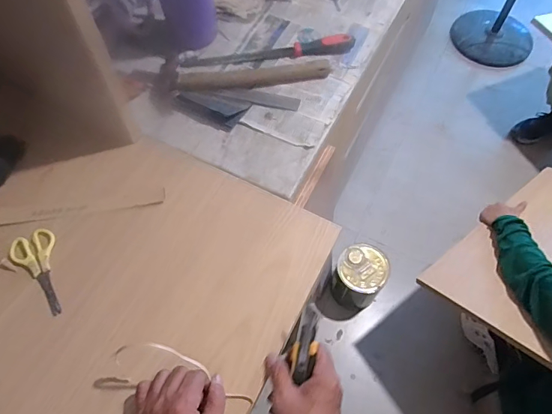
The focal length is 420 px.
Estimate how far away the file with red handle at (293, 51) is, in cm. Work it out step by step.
Edge pixels: (179, 64), (354, 42)
Physical span parallel to the image plane ≈ 31.4 cm
Apparent span = √((354 - 179)² + (64 - 42)²) = 176 px
Depth = focal length · physical span / apparent span = 420 · 31.4 / 176 = 74.9 cm
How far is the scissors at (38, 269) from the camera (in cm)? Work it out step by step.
Edge pixels: (45, 229), (53, 315)
Physical span parallel to the image plane ≈ 11.6 cm
Apparent span = √((53 - 45)² + (315 - 229)²) = 86 px
Depth = focal length · physical span / apparent span = 420 · 11.6 / 86 = 56.7 cm
